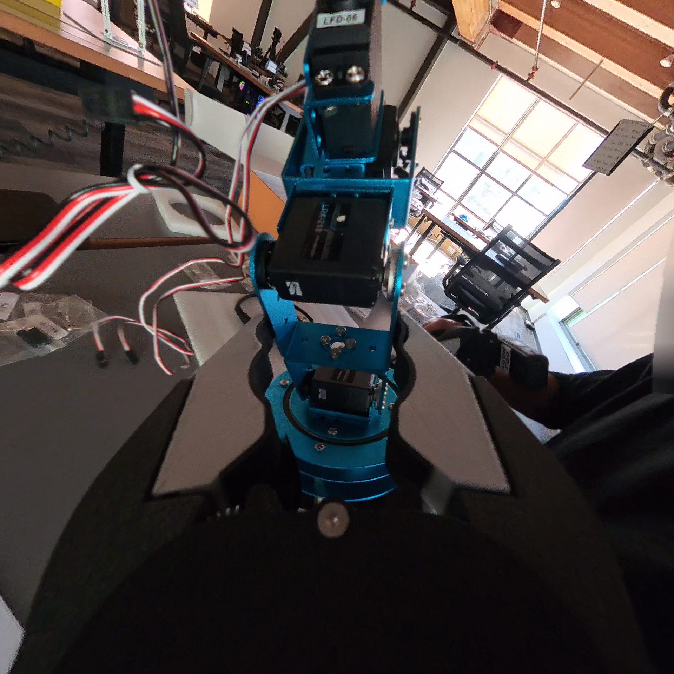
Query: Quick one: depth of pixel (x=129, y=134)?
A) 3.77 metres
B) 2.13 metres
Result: B)
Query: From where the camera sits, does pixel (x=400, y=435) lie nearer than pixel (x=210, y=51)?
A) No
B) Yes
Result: B)
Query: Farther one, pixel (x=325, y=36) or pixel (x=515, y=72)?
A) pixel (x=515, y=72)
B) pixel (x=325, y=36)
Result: A)
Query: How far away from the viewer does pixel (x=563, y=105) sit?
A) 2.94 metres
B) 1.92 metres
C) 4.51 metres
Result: C)
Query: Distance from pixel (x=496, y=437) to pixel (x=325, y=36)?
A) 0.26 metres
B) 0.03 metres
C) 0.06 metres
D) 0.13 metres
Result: D)
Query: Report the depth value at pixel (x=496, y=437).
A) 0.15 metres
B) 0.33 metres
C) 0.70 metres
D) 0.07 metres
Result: D)
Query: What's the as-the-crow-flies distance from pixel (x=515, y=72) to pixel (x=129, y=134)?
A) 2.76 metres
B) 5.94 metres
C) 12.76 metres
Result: B)
